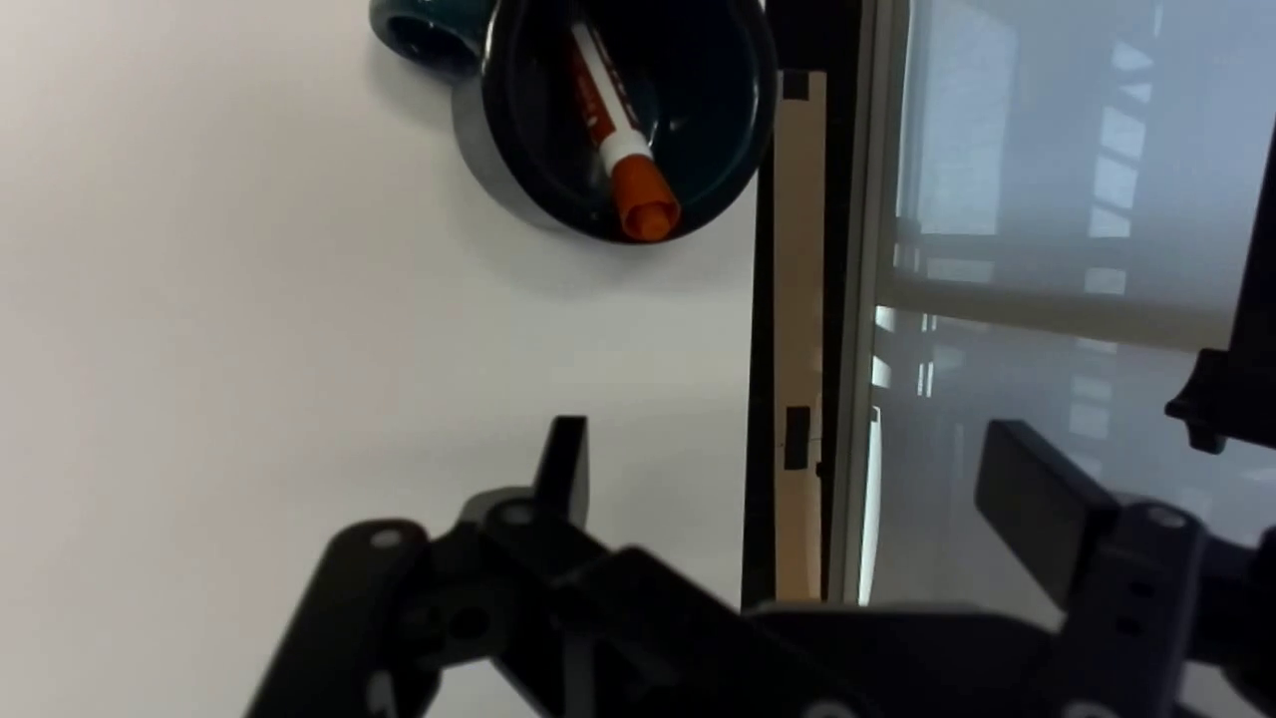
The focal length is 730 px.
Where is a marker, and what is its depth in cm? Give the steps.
Location: (649, 207)
Endpoints: (594, 142), (637, 122)
Apparent size = √((637 − 594)² + (142 − 122)²) = 47 px
Actual size ≈ 1.6 cm
Depth = focal length × actual size / apparent size = 730 × 1.6 / 47 = 24.9 cm
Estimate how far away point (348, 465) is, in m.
0.306
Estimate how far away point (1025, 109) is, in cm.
101.6
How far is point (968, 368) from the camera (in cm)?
113.1
